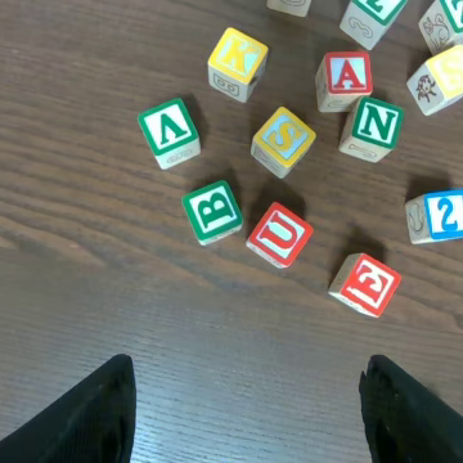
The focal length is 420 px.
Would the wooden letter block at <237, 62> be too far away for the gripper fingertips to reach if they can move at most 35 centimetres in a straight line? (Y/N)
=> N
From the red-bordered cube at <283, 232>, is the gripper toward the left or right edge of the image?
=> left
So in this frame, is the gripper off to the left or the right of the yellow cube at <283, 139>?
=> left
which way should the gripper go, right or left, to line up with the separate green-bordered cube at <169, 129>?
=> left
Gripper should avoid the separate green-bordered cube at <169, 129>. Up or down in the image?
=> down
